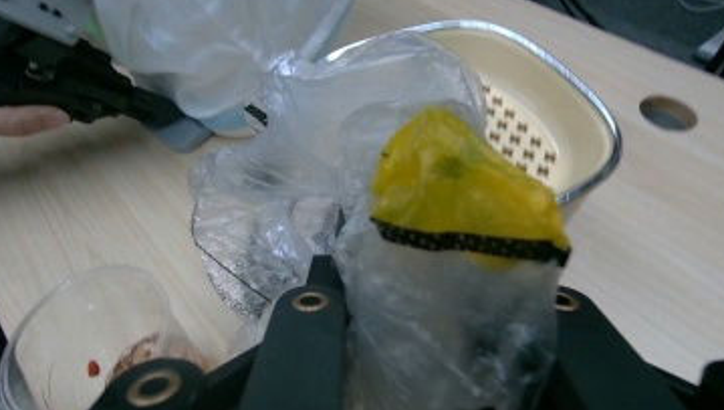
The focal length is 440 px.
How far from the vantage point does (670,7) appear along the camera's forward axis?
1.615 m

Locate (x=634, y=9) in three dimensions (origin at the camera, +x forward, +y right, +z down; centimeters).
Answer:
(161.9, 103.0, -73.9)

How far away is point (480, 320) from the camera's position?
0.219 ft

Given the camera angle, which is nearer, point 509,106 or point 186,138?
point 509,106

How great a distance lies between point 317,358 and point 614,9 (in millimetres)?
1986

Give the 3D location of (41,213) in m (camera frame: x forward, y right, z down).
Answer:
(0.354, -0.258, 0.006)

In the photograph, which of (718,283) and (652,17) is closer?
(718,283)

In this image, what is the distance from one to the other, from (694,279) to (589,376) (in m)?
0.307

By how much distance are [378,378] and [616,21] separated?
1.903 m

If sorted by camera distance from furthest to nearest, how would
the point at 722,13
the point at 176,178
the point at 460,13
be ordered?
the point at 722,13 → the point at 460,13 → the point at 176,178

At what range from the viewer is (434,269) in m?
0.068

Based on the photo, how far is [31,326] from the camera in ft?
0.662

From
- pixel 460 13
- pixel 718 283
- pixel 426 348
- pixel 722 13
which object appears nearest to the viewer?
pixel 426 348

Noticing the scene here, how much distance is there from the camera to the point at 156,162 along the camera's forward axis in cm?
38.2

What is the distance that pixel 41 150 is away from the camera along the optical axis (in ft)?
1.305

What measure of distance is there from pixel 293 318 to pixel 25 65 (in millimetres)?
325

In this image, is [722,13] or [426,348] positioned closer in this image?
[426,348]

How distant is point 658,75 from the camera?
0.428 m

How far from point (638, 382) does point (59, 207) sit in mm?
412

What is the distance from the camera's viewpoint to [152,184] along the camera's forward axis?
1.203 feet

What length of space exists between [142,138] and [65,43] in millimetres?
134

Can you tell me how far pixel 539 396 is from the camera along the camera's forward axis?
0.065m

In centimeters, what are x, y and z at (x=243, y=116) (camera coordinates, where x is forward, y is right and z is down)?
(36.2, -9.8, -7.3)
